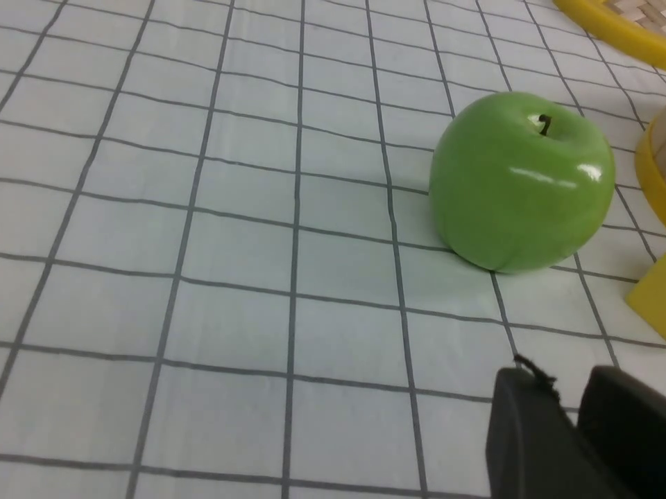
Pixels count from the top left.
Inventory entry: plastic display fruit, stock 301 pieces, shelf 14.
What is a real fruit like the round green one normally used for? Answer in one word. Eating
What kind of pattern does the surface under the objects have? White with a dark grid
In three-dimensional space, how far apart are the surface at (270, 274) and the green apple at (521, 182)? (Unit: inches) Answer in a sentence. In the real scene, the surface at (270, 274) and the green apple at (521, 182) are separated by 4.3 inches, point to point.
Would the surface at (596, 286) be farther from the viewpoint than the surface at (270, 274)? yes
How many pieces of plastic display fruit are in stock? 301 pieces
From this vantage point, how far off is the surface at (562, 48)? (Unit: inches) Answer in a sentence. Relative to the camera, the surface at (562, 48) sits at a depth of 19.4 inches.
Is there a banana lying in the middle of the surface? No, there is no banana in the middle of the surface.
